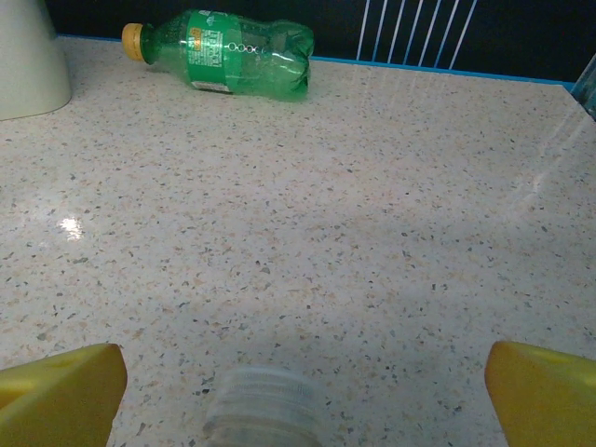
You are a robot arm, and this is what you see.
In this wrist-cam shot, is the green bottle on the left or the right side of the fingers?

Left

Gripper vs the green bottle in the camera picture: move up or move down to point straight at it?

Up

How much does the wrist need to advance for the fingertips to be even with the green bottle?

~0.250 m

